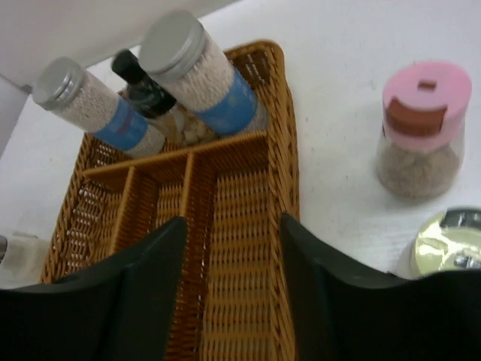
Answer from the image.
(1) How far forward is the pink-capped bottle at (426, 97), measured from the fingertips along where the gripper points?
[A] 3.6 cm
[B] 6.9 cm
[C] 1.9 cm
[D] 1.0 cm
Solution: B
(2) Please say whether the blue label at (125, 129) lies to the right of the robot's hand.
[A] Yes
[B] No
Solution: B
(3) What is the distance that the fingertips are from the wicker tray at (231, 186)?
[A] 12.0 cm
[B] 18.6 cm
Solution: B
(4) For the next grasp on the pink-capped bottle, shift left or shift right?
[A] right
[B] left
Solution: A
